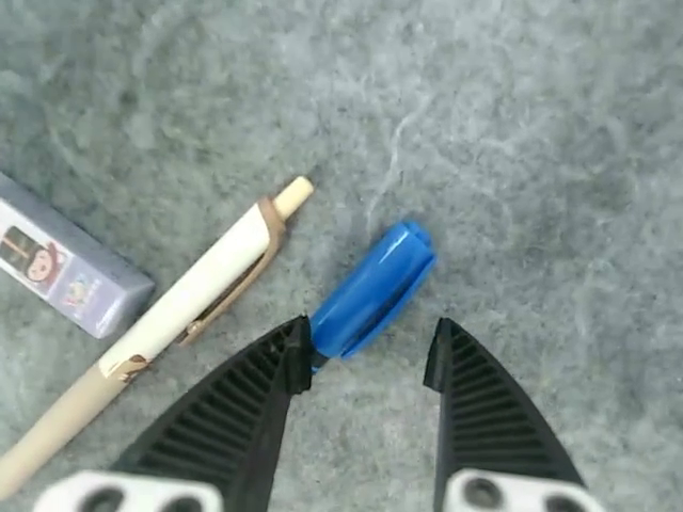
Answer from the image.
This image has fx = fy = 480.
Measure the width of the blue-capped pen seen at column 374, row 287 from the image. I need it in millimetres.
approx. 16 mm
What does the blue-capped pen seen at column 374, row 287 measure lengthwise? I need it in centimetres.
approx. 4.3 cm
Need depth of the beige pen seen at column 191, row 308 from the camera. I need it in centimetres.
approx. 13.1 cm
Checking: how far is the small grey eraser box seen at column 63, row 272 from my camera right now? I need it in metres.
approx. 0.131 m
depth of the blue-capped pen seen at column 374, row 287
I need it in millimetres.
approx. 122 mm
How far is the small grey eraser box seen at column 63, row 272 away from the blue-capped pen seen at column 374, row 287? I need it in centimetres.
approx. 8.4 cm
